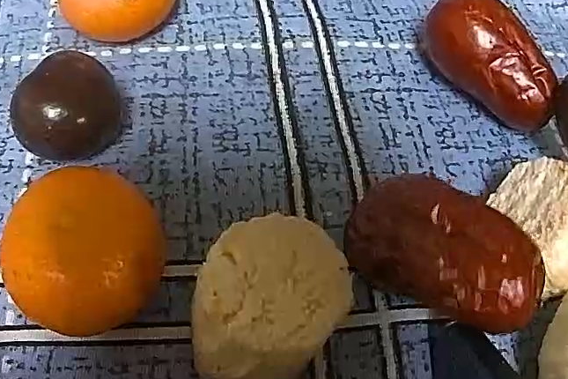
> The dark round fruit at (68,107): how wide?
about 2.8cm
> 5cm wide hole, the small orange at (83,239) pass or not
yes
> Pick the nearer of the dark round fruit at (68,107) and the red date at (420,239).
the red date
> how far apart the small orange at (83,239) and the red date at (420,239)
about 6.5cm
